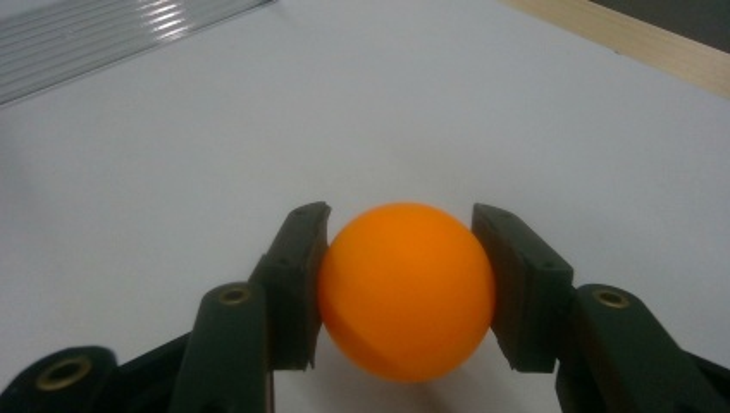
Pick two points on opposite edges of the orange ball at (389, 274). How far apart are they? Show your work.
True span ≈ 3.4 cm
Endpoints: (343, 229), (469, 354)
Span in pixels = √((469 − 343)² + (354 − 229)²) = 177 px
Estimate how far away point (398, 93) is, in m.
0.200
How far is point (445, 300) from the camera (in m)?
0.063
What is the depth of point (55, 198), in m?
0.158
